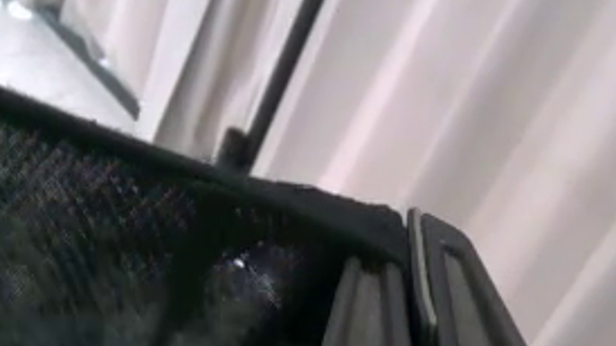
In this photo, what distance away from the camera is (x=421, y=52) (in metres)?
1.54

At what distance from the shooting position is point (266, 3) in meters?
1.89

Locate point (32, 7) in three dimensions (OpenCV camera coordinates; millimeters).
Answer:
(-995, -592, 2763)

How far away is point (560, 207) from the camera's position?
52.48 inches

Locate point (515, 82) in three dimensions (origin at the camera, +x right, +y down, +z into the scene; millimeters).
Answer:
(399, -172, 1397)

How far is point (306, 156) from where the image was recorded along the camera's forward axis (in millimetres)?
1792

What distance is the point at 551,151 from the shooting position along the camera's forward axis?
1.35m

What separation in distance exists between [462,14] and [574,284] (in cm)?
57.5

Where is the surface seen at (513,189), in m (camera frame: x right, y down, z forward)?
(0.403, 0.034, 1.406)

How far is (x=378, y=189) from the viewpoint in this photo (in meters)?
1.58

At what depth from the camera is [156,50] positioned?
6.730ft

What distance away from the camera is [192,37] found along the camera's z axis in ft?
6.40

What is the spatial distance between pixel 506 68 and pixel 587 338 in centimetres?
53.2

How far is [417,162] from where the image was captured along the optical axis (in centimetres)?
155.7
